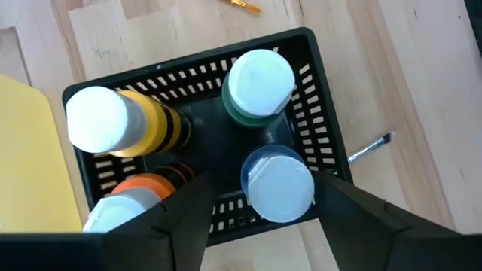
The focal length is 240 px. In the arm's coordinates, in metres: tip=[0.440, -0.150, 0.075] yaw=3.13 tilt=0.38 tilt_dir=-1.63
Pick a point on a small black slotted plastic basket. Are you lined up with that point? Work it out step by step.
Small black slotted plastic basket: at (181, 81)
Where the gripper would land: (265, 180)
Offset right in the picture ≈ -0.050 m
Offset up in the picture ≈ 0.058 m
Picture right, in the arm's axes = (cos(yaw), sin(yaw)) = (cos(3.13), sin(3.13)) = (-1.000, 0.012)
Picture up, in the arm's axes = (-sin(yaw), cos(yaw)) = (-0.012, -1.000)
Move = offset right × picture right + offset up × picture up = -0.050 × (-1.000, 0.012) + 0.058 × (-0.012, -1.000) = (0.049, -0.059) m
New position = tip + move = (0.440, -0.150) + (0.049, -0.059) = (0.489, -0.209) m
Distance to move = √(0.049² + (-0.059)²) = 0.077 m
Lined up (within 0.02 m)? 0.077 ≥ 0.02, so no
